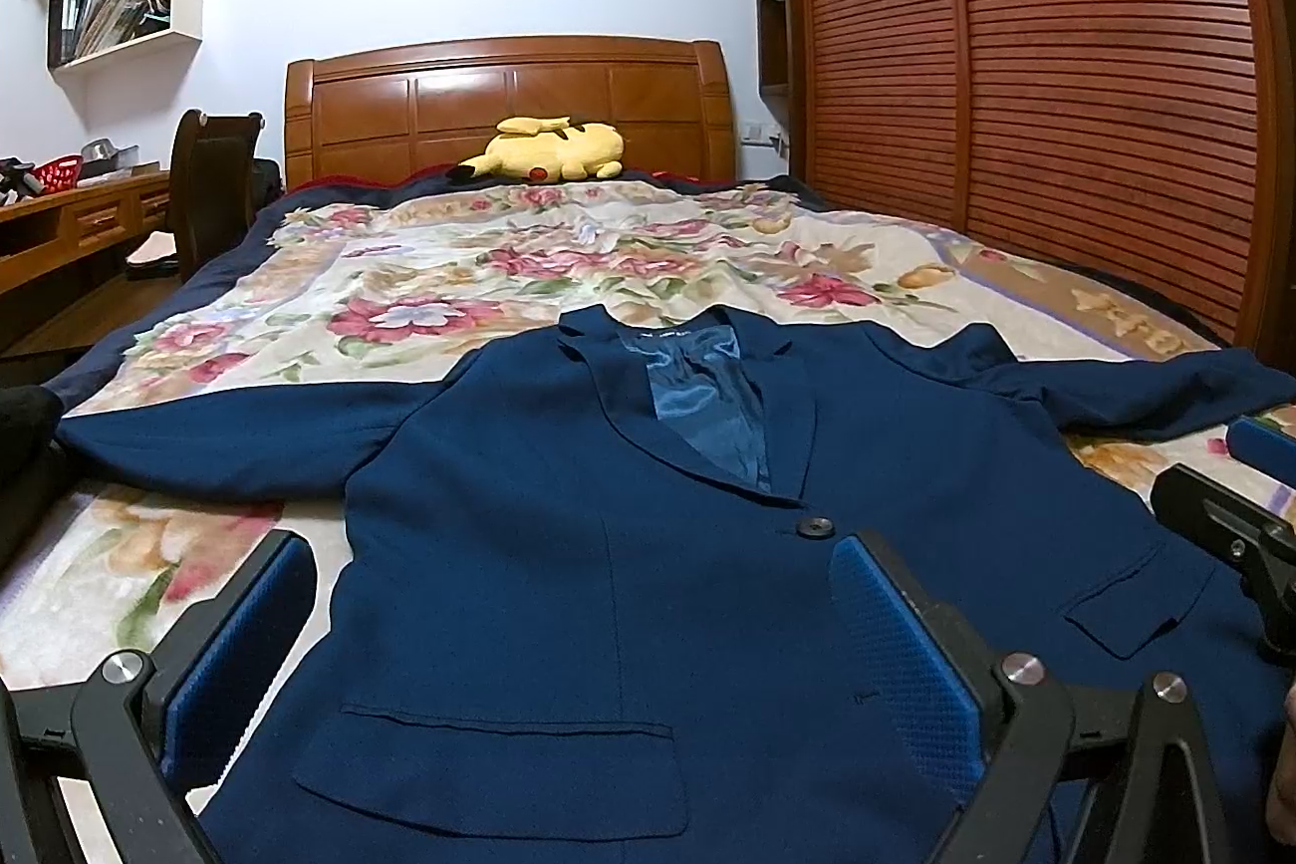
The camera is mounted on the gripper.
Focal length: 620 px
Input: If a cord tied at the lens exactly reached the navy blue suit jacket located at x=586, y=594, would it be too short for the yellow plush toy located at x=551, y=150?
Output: yes
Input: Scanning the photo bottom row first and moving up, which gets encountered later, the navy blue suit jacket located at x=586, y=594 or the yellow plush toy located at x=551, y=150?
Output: the yellow plush toy
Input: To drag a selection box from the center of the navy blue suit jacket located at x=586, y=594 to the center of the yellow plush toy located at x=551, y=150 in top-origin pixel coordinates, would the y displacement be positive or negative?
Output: negative
